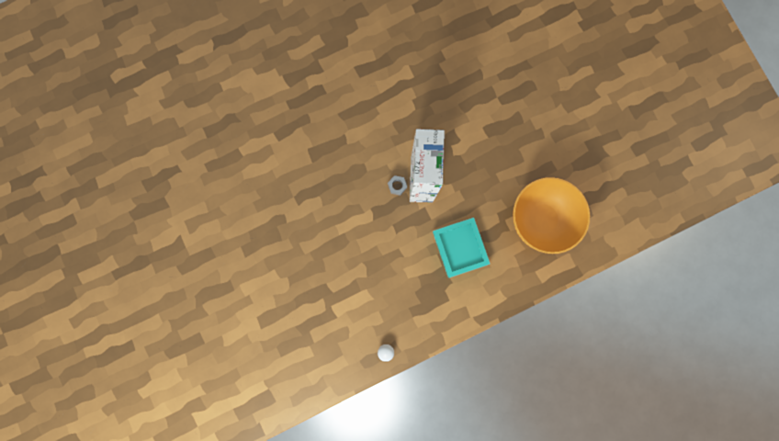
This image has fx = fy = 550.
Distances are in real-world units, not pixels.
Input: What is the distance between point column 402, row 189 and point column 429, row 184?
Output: 18.6 cm
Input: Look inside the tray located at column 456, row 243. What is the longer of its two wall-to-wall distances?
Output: 7.4 cm
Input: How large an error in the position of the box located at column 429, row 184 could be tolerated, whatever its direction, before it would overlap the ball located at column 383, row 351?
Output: 26.9 cm
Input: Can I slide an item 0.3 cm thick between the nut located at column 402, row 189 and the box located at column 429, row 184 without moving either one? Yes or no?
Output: yes
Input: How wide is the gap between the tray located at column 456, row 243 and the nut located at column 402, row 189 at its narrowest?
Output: 9.2 cm
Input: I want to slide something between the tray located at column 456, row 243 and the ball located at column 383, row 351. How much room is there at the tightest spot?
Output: 16.5 cm
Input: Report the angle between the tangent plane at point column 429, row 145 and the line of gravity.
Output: 90 degrees
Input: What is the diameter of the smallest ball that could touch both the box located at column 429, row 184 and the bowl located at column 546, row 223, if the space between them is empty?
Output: 14.3 cm
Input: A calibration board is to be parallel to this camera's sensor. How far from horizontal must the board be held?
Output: 6 degrees
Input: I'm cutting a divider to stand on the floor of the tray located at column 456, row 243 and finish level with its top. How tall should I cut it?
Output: 0.8 cm
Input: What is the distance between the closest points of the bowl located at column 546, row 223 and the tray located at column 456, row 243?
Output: 6.6 cm
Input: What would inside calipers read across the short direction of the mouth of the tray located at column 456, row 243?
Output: 6.3 cm
